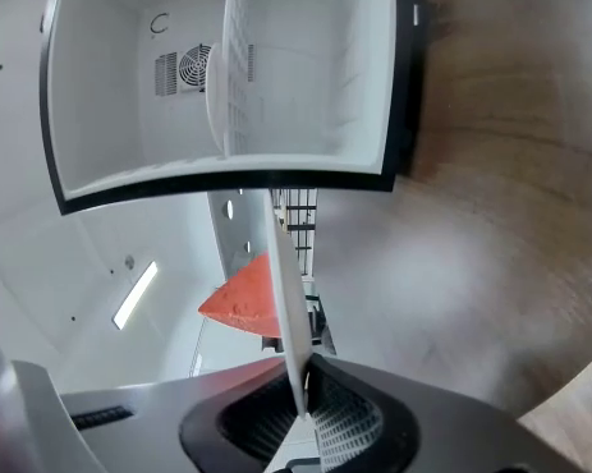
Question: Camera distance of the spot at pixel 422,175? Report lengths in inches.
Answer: The depth of the spot at pixel 422,175 is 8.2 in.

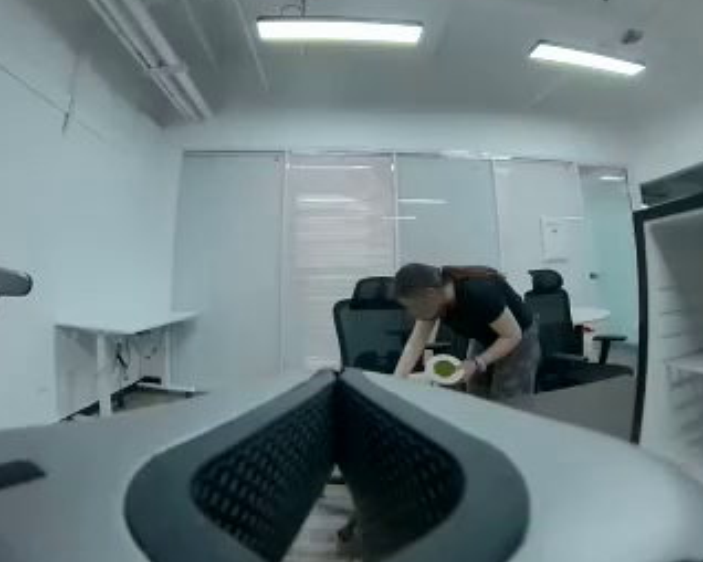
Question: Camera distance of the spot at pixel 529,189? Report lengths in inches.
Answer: The depth of the spot at pixel 529,189 is 129.4 in.

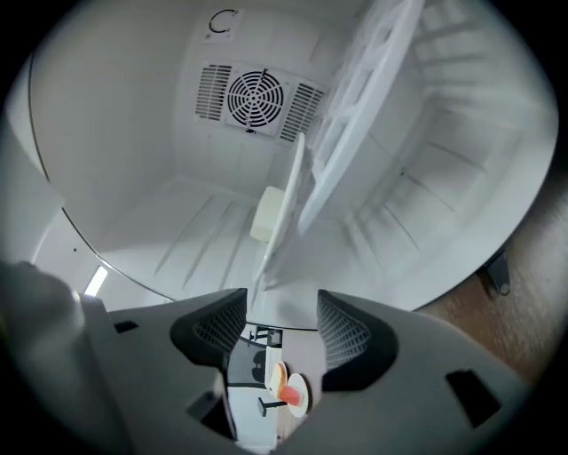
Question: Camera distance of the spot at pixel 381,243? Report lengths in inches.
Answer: The depth of the spot at pixel 381,243 is 7.8 in.

